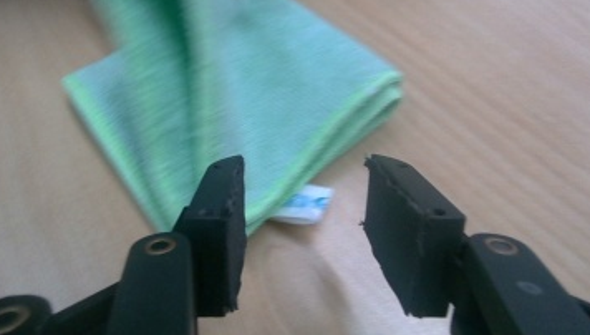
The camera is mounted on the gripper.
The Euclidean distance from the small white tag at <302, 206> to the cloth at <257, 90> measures 61 mm.
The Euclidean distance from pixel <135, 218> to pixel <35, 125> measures 82 mm.
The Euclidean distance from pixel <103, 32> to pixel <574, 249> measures 267 mm.
